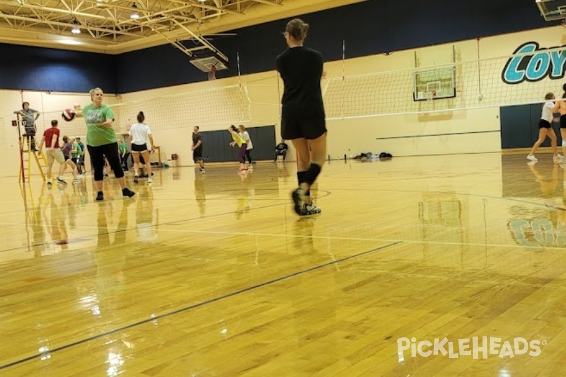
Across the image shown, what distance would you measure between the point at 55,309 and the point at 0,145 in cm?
2360

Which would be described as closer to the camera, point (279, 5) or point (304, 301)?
point (304, 301)

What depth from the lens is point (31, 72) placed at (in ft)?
79.7

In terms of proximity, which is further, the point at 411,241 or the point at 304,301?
the point at 411,241

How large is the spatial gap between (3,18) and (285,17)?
1150 centimetres

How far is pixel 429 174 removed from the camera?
9656 mm

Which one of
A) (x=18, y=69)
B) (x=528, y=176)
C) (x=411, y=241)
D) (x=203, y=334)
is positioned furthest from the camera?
(x=18, y=69)

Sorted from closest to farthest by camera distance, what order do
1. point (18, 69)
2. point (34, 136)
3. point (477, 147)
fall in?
point (34, 136) → point (477, 147) → point (18, 69)

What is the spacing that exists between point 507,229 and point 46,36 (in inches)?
963

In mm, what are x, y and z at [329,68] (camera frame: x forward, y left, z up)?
(21672, -1790, 4625)

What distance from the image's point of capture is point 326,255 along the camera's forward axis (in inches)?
122

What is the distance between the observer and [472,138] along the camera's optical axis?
1900 cm

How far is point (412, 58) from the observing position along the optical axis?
19781 mm

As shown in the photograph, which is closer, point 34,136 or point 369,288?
point 369,288

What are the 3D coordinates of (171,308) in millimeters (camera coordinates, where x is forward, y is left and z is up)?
(2203, 437, -470)

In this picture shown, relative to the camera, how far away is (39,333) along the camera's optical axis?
1966mm

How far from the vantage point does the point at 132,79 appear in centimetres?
2745

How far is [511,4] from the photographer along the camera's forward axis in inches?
709

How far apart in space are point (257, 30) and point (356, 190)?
17113 mm

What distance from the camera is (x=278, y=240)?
3.67 metres

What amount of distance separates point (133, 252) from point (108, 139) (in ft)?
15.2

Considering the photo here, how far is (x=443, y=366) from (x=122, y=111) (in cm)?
2707

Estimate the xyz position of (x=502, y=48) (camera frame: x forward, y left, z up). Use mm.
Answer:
(18281, -7121, 4561)
